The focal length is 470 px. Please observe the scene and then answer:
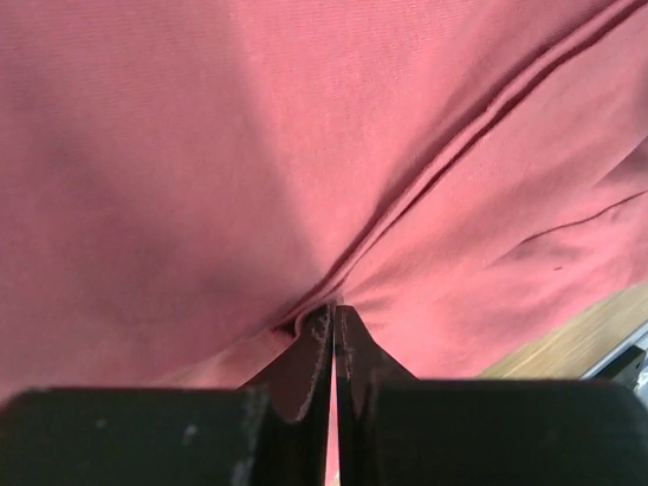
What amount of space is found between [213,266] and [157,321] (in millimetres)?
19

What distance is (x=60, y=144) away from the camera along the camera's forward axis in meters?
0.09

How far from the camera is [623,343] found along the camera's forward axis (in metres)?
0.35

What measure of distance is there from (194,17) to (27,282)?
6.4cm

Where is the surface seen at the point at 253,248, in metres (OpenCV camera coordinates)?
(-0.018, 0.002, 0.123)

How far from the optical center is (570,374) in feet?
1.04

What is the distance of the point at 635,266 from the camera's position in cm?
25.7

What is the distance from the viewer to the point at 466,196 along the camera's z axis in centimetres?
15.8

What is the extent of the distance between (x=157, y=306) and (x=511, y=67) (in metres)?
0.13

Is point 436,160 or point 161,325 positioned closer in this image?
point 161,325

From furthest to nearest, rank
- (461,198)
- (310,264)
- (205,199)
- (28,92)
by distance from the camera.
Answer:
(461,198)
(310,264)
(205,199)
(28,92)

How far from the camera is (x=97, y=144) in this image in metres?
0.09

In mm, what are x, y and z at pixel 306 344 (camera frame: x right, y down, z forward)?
(-4, 24, 107)

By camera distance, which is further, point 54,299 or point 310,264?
point 310,264

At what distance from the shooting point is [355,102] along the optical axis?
0.391 feet

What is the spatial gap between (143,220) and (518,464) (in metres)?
0.09

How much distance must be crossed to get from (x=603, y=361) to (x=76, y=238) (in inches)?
14.56

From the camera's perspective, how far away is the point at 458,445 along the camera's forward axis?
0.101 ft

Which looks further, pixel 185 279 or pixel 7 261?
pixel 185 279

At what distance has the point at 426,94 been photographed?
131mm

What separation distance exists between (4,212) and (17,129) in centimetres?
1.6

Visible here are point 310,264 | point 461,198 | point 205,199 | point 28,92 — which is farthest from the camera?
point 461,198

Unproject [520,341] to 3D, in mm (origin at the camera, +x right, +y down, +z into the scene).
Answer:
(96, 48, 221)
